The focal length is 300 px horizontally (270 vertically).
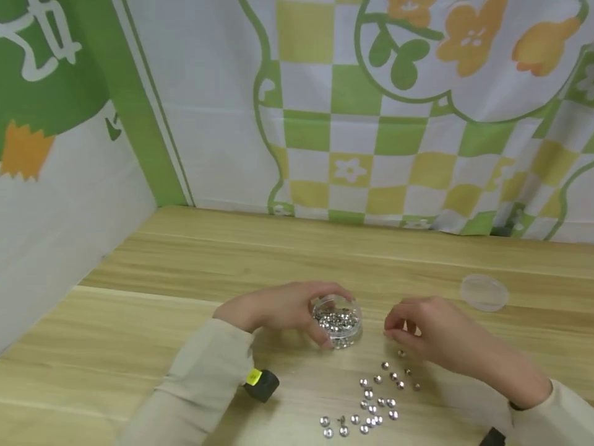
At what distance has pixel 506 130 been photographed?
0.417 m

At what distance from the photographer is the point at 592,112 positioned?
0.394 m

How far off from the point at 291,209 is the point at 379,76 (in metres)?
0.316

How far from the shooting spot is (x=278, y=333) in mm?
428

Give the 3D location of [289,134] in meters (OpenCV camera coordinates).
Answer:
(-0.010, -0.156, 0.488)

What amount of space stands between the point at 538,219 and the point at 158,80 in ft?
2.669

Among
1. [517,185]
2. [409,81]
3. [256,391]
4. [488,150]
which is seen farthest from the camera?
[517,185]

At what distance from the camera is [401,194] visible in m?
0.548

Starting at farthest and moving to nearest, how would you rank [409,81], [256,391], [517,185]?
[517,185], [409,81], [256,391]

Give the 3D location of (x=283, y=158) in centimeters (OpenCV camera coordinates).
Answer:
(-2.2, -12.3, 52.6)

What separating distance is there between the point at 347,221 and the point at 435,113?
0.274 m

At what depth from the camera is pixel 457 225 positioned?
0.565 meters

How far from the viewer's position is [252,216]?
644mm

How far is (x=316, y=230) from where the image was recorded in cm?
59.3

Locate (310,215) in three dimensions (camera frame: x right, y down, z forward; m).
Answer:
(0.029, -0.017, 0.620)

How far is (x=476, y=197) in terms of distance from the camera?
1.684 ft

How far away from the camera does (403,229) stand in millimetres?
594

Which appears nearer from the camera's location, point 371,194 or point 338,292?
point 338,292

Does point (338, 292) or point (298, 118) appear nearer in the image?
point (338, 292)

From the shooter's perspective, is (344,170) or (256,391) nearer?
(256,391)

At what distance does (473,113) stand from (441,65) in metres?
0.092

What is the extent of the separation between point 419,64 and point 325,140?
174 mm

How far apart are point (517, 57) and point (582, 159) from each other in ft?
0.702
